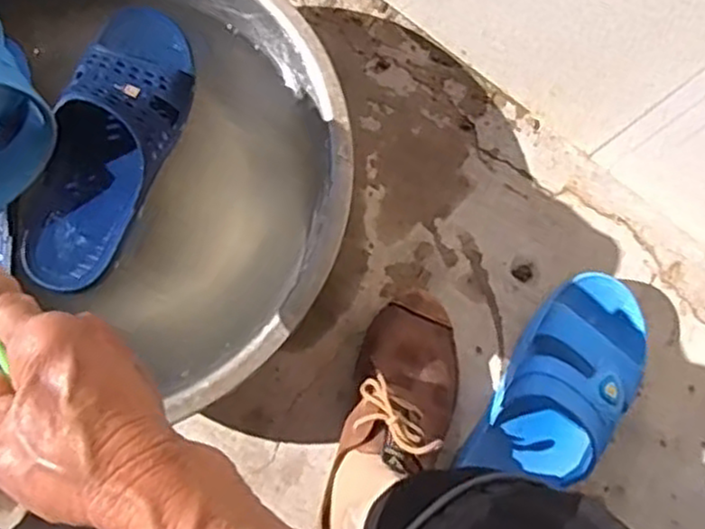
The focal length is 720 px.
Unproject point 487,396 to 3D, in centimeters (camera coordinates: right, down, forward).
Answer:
(11.6, 11.1, 67.7)

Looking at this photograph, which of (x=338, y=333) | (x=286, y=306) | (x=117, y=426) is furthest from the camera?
(x=338, y=333)

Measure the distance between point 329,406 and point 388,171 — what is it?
225mm

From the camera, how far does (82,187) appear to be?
23.63 inches

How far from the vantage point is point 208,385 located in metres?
0.54

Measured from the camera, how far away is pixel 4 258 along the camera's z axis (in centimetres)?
57.7

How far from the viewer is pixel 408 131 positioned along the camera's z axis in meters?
0.71

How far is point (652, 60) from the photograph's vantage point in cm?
53.4

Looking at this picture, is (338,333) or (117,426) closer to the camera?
(117,426)

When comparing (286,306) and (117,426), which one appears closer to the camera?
(117,426)

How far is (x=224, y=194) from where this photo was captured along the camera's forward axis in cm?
65.8

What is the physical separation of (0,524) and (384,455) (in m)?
0.34

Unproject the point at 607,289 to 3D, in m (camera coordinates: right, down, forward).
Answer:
(0.223, 0.017, 0.669)

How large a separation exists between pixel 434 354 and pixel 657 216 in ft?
0.83

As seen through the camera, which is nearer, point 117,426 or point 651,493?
point 117,426

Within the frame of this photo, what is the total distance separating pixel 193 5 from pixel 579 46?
337 millimetres

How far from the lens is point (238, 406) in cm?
66.1

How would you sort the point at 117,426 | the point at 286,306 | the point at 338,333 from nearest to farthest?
the point at 117,426, the point at 286,306, the point at 338,333

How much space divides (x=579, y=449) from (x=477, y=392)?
0.09m

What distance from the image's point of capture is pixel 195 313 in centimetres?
61.7

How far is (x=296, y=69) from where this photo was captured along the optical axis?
587mm

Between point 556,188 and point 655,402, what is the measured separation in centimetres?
20.7

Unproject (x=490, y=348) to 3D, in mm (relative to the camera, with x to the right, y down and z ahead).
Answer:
(122, 70, 686)
